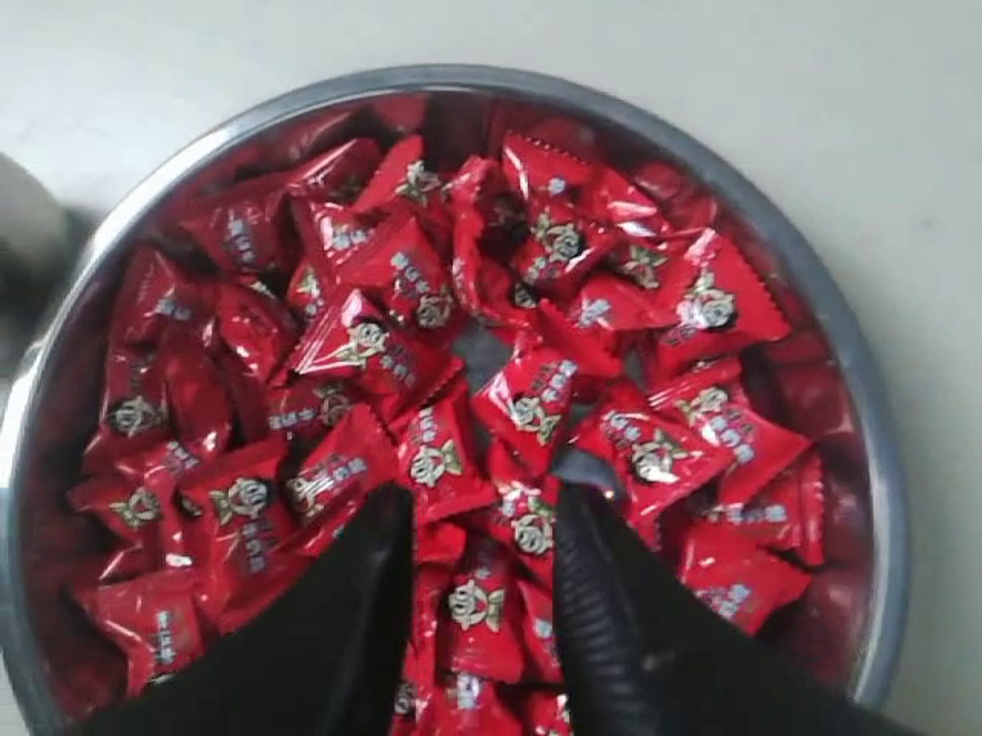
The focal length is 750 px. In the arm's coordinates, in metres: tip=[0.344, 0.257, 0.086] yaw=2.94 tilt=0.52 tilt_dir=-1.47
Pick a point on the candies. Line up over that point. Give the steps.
Candies: at (484, 600)
Where the gripper would land: (534, 498)
Error right in the picture ≈ -0.013 m
Error up in the picture ≈ -0.026 m
Picture right, in the arm's axes = (cos(yaw), sin(yaw)) = (cos(2.94), sin(2.94)) = (-0.980, 0.200)
Picture up, in the arm's axes = (-sin(yaw), cos(yaw)) = (-0.200, -0.980)
Move = error right × picture right + error up × picture up = -0.013 × (-0.980, 0.200) + (-0.026) × (-0.200, -0.980) = (0.018, 0.023) m
Target = tip + move = (0.344, 0.257) + (0.018, 0.023) = (0.362, 0.280) m
Distance to move = √(0.018² + 0.023²) = 0.029 m
Lined up already (within 0.02 m)? 0.029 ≥ 0.02, so no
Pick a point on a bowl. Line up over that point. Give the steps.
Bowl: at (878, 462)
Where the gripper would land: (534, 498)
Error right in the picture ≈ 0.083 m
Error up in the picture ≈ 0.013 m
Picture right, in the arm's axes = (cos(yaw), sin(yaw)) = (cos(2.94), sin(2.94)) = (-0.980, 0.200)
Picture up, in the arm's axes = (-sin(yaw), cos(yaw)) = (-0.200, -0.980)
Move = error right × picture right + error up × picture up = 0.083 × (-0.980, 0.200) + 0.013 × (-0.200, -0.980) = (-0.084, 0.004) m
Target = tip + move = (0.344, 0.257) + (-0.084, 0.004) = (0.260, 0.261) m
Distance to move = √((-0.084)² + 0.004²) = 0.084 m
Lined up already (within 0.02 m)? 0.084 ≥ 0.02, so no
